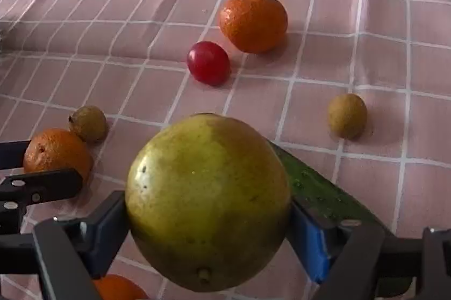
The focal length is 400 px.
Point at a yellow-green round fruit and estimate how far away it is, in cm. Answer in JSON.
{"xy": [207, 187], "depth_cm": 11.2}
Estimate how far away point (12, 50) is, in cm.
38.2
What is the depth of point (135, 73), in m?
0.309
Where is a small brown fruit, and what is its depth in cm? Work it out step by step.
Position in the image: (348, 111)
Endpoints: (347, 93), (347, 138)
Apparent size = 138 - 93 = 45 px
Actual size ≈ 2.6 cm
Depth = focal length * actual size / apparent size = 400 * 2.6 / 45 = 23.1 cm
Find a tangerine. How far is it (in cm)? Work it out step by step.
Position in the image: (252, 20)
Endpoints: (219, 23), (287, 23)
Apparent size = 287 - 219 = 68 px
Actual size ≈ 4.6 cm
Depth = focal length * actual size / apparent size = 400 * 4.6 / 68 = 27.1 cm
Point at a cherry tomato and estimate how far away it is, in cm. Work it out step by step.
Position in the image: (207, 61)
Endpoints: (187, 55), (230, 70)
Apparent size = sqrt((230 - 187)^2 + (70 - 55)^2) = 46 px
Actual size ≈ 3.1 cm
Depth = focal length * actual size / apparent size = 400 * 3.1 / 46 = 27.0 cm
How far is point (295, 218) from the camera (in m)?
0.122
